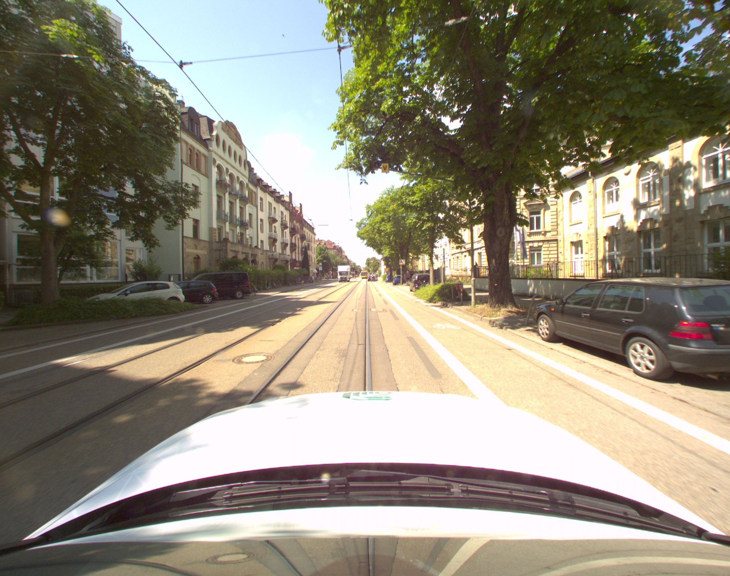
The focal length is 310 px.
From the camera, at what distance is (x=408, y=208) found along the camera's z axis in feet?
79.4

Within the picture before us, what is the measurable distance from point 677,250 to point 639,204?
3460mm

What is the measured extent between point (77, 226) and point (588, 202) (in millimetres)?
27763

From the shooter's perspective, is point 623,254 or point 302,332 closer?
point 302,332

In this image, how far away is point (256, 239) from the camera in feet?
158

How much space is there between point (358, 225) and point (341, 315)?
154 feet

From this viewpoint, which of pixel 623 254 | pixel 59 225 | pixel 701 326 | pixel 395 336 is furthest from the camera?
pixel 623 254

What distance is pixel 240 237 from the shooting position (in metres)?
41.7

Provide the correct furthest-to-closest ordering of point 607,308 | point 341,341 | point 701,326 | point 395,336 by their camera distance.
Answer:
point 395,336, point 341,341, point 607,308, point 701,326

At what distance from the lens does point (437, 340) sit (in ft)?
24.4

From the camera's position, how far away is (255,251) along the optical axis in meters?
42.3

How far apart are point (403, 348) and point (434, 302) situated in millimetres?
11851

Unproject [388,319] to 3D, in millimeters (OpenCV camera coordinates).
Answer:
(779, 1049, 10542)

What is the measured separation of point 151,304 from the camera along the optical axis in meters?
13.4

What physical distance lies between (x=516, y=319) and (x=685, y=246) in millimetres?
11709

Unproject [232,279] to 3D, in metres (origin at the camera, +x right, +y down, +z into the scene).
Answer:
(-9.46, -0.63, 22.05)

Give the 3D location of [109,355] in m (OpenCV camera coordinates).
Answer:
(-5.24, 1.36, 6.38)

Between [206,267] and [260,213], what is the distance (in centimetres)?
2332

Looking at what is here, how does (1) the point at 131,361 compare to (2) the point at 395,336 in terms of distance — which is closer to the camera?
(1) the point at 131,361

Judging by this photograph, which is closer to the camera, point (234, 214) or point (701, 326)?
point (701, 326)

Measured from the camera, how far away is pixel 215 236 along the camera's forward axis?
33.9 meters

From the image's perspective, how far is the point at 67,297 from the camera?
1205 cm

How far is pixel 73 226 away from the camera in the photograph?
11.9 m
